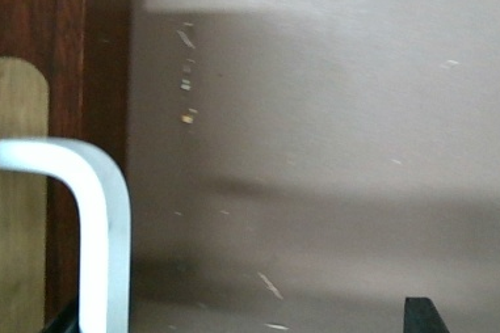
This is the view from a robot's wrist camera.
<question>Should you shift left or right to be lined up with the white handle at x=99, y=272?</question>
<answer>Left</answer>
